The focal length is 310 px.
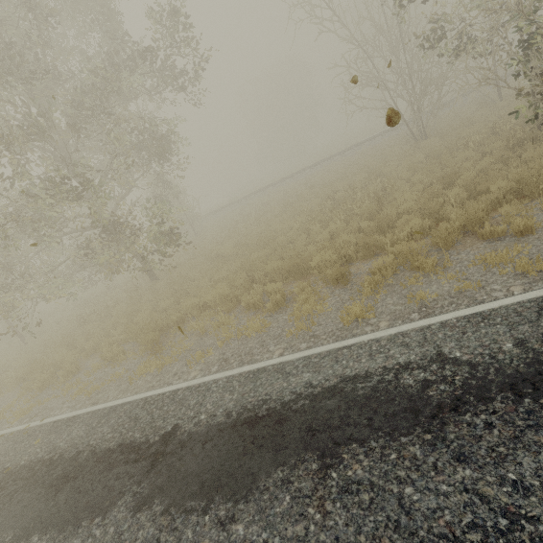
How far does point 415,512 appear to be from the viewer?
247 centimetres

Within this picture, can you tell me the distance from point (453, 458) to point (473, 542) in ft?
2.11

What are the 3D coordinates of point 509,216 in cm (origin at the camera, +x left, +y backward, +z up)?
(-492, -624, 113)

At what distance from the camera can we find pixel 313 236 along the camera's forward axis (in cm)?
1084

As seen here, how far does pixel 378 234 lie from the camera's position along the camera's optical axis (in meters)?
8.85

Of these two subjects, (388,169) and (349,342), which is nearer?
(349,342)

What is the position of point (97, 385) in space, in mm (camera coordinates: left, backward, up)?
(4674, -8301, -3065)

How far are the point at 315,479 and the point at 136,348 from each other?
779 cm

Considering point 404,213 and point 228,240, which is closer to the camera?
point 404,213

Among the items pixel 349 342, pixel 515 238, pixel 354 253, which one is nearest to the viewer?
pixel 349 342

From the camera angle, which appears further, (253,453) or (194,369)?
(194,369)

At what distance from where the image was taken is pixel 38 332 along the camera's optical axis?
1707cm

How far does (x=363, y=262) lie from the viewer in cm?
779

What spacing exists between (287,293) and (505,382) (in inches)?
214

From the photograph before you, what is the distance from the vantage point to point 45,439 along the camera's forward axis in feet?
21.2

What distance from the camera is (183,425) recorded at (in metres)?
4.86

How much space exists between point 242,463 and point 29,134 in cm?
1088

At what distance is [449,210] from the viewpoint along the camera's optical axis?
7.84 m

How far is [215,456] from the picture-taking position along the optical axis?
3.98 meters

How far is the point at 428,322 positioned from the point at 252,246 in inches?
385

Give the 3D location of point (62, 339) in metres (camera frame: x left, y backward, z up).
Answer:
(8.70, -12.97, -2.84)

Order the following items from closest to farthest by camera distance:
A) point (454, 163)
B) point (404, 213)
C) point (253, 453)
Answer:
point (253, 453)
point (404, 213)
point (454, 163)

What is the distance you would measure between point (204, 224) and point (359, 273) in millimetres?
23922
